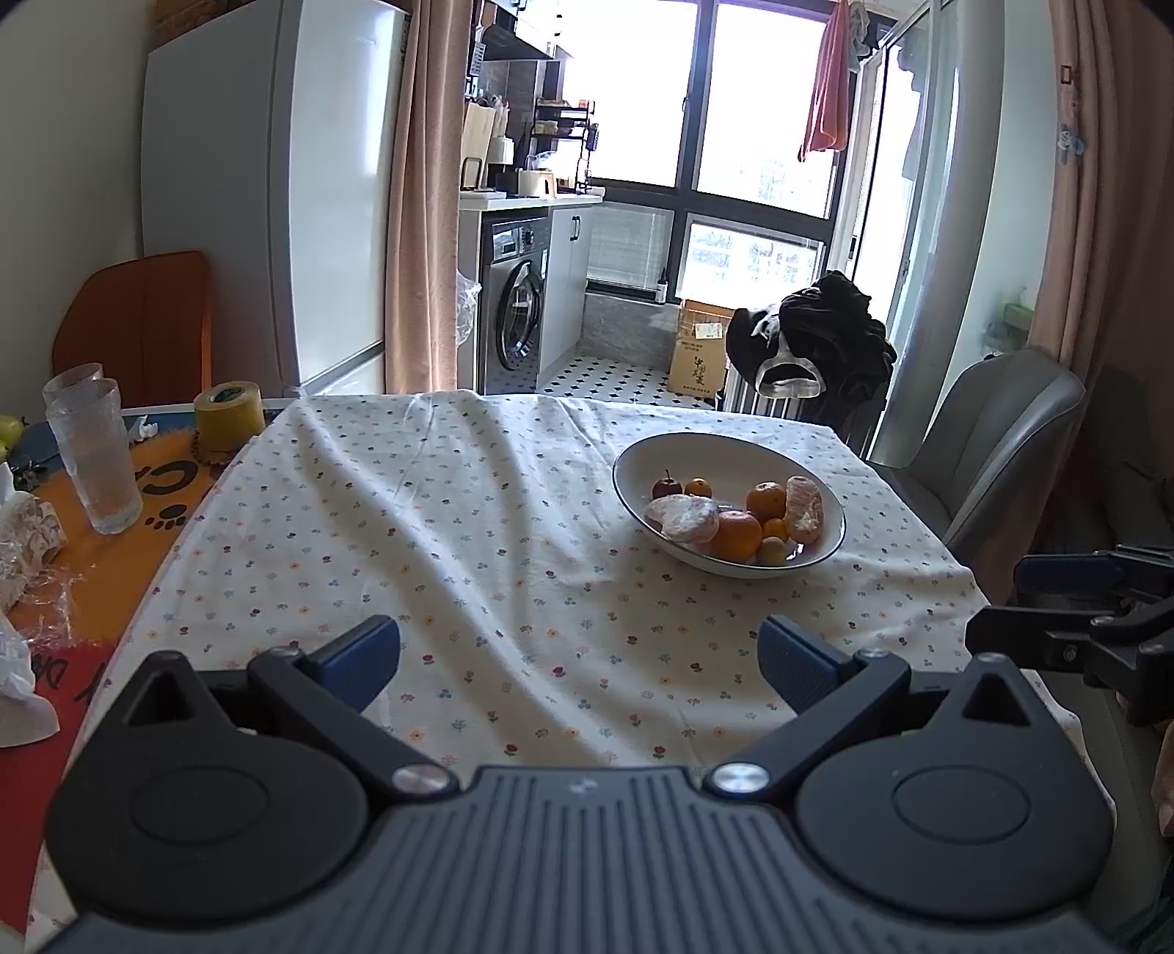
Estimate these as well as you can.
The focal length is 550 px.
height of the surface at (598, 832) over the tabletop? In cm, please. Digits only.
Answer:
21.5
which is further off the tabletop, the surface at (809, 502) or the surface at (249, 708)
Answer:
surface at (249, 708)
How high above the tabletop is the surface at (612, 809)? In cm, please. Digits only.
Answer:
21.3
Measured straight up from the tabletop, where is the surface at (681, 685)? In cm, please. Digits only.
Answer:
0.0
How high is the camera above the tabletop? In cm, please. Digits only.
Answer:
27.2
